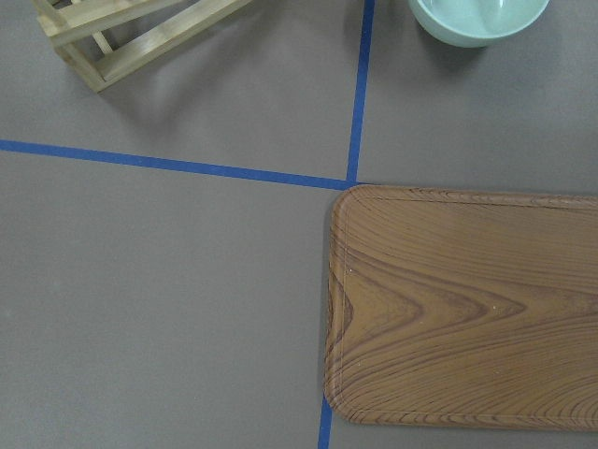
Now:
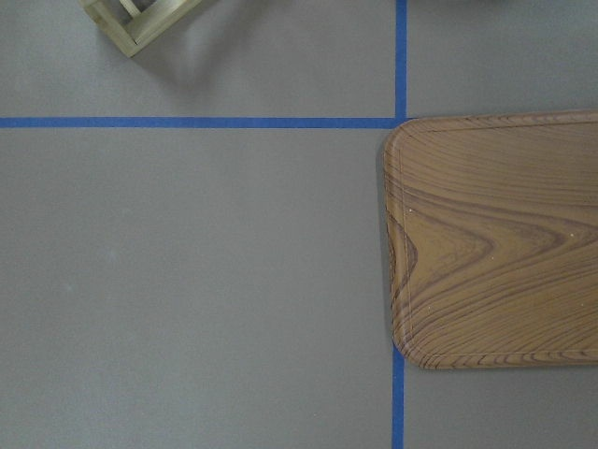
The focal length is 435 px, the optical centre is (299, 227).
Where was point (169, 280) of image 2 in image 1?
[111, 315]
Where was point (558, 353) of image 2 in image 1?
[472, 416]
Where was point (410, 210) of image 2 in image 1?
[351, 270]
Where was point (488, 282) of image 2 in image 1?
[415, 344]
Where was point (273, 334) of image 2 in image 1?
[209, 377]
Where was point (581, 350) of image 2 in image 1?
[493, 415]
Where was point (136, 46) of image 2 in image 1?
[105, 83]
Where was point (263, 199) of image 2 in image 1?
[213, 245]
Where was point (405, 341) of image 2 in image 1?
[333, 395]
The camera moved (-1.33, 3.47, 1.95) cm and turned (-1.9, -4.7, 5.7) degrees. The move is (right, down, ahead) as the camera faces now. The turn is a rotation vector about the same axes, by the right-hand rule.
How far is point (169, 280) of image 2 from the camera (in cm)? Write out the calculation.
Match in image 1: (111, 315)
Lens distortion: small
With the camera's turn undone = (111, 315) rotated by (1.9, 4.7, -5.7) degrees = (161, 313)
Parallax in y = 313 − 280 = 33 px
Pixels from centre = 313 − 227 = 86 px
Depth = (focal length × move down − pixels from centre × move ahead) / parallax = (435 × 3.47 − 86 × 1.95) / 33 = (1509.45 − 167.7) / 33 = 1341.75 / 33 = 40.7 cm
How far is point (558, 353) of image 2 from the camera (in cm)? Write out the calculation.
Match in image 1: (472, 416)
Lens distortion: small
With the camera's turn undone = (472, 416) rotated by (1.9, 4.7, -5.7) degrees = (530, 386)
Parallax in y = 386 − 353 = 33 px
Pixels from centre = 386 − 227 = 159 px
Depth = (focal length × move down − pixels from centre × move ahead) / parallax = (435 × 3.47 − 159 × 1.95) / 33 = (1509.45 − 310.05) / 33 = 1199.4 / 33 = 36.3 cm
